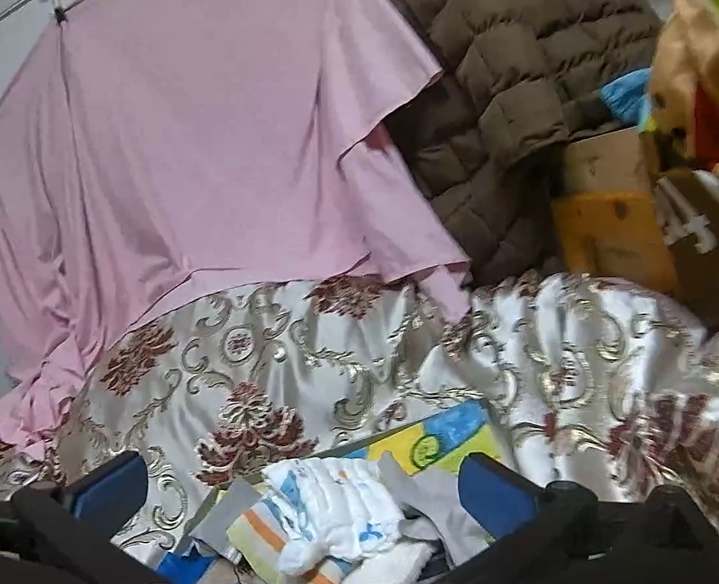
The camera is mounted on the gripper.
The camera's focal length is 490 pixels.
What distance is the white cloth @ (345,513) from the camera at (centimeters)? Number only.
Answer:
35.8
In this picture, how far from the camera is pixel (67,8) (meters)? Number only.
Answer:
1.023
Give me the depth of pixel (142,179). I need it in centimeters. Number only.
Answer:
103.3
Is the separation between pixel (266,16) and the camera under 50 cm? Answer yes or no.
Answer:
no
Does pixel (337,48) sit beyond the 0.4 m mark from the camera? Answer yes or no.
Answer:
yes
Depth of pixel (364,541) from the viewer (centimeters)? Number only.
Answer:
34.2
